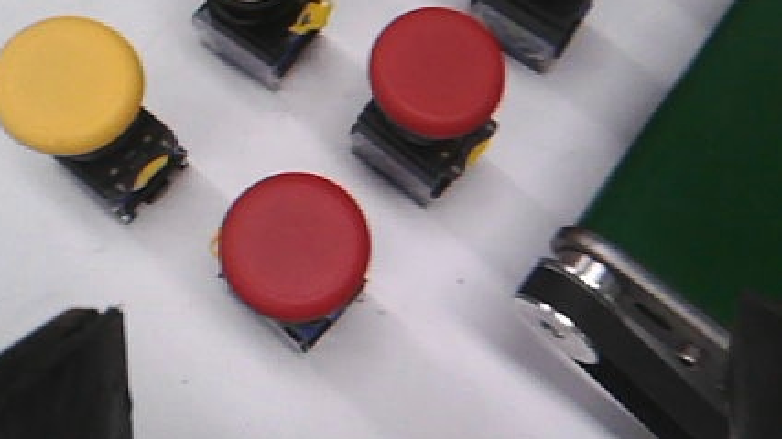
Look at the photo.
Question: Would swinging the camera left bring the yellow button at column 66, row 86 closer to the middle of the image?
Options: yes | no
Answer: yes

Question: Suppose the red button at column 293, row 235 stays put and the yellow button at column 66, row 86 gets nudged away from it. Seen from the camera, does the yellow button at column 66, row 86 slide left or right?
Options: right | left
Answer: left

